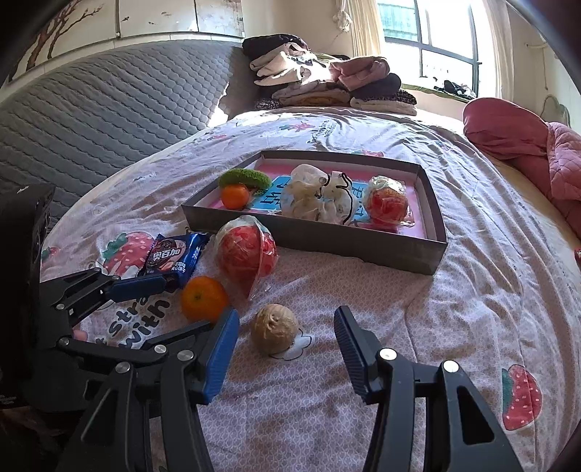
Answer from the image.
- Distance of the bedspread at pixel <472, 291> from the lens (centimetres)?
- About 15.7 centimetres
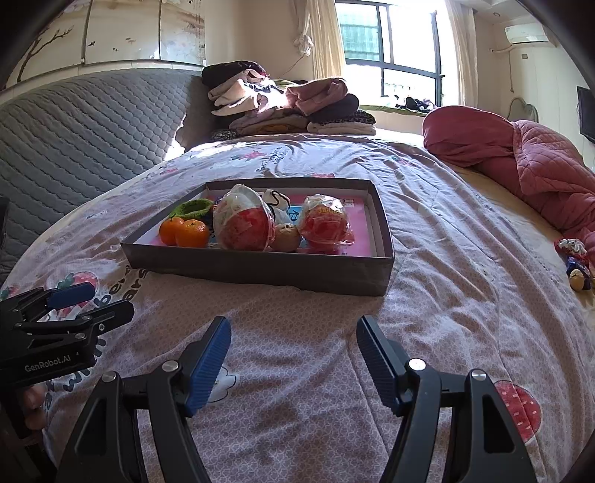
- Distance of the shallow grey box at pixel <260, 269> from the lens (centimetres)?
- About 19.1 centimetres
